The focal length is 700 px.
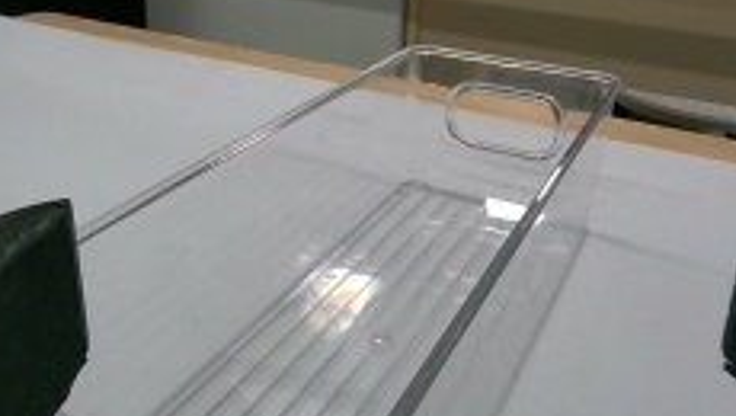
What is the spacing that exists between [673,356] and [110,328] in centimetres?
18.9

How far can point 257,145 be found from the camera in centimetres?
24.1

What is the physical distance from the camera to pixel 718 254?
311 mm

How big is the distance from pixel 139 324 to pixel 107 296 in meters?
0.017

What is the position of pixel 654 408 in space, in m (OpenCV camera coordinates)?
(0.091, 0.064, 0.227)

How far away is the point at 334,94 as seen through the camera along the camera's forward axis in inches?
10.95

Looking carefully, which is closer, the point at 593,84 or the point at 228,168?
the point at 228,168

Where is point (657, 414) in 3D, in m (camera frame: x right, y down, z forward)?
(0.091, 0.065, 0.225)

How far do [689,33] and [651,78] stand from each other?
0.111 meters

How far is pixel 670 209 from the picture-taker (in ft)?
1.142

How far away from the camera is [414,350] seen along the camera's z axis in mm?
247

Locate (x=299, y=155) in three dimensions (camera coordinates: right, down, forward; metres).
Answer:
(-0.027, -0.021, 0.267)

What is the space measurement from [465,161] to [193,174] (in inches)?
6.30

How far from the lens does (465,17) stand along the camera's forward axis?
1.526 meters

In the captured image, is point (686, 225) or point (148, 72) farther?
point (148, 72)

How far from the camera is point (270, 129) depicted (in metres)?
0.246

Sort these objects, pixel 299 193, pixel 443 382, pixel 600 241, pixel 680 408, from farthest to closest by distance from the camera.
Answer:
pixel 600 241 → pixel 299 193 → pixel 680 408 → pixel 443 382

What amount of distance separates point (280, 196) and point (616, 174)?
0.206m

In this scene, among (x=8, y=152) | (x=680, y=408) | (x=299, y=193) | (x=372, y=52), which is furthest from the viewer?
(x=372, y=52)

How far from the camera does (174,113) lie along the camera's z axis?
442mm

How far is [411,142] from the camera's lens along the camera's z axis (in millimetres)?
350

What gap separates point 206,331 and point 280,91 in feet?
0.911

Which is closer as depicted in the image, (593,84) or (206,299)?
(206,299)
